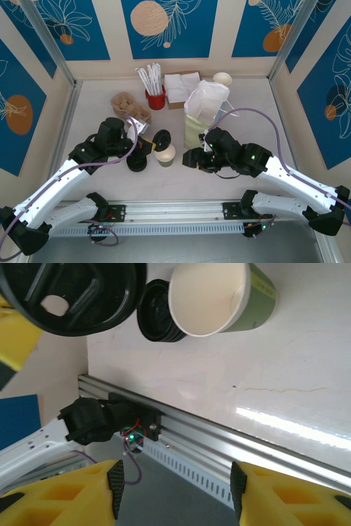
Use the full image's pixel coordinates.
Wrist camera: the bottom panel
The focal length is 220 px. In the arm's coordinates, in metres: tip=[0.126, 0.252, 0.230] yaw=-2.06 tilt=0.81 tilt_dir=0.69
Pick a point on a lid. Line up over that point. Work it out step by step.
Lid: at (155, 313)
Going straight down, the gripper lands at: (309, 398)
Offset right in the image ≈ -0.216 m
Offset up in the image ≈ 0.114 m
Image right, in the arm's axes = (cos(yaw), sin(yaw)) = (cos(-2.06), sin(-2.06)) = (-0.470, -0.883)
Image up, in the arm's axes = (-sin(yaw), cos(yaw)) = (0.883, -0.470)
Move = offset right × image right + offset up × image up = -0.216 × (-0.470, -0.883) + 0.114 × (0.883, -0.470) = (0.202, 0.137) m
Goal = tip + move = (0.126, 0.252) + (0.202, 0.137) = (0.328, 0.389) m
Distance to move = √(0.202² + 0.137²) = 0.244 m
Lined up to begin with (within 0.02 m)? 0.244 ≥ 0.02, so no
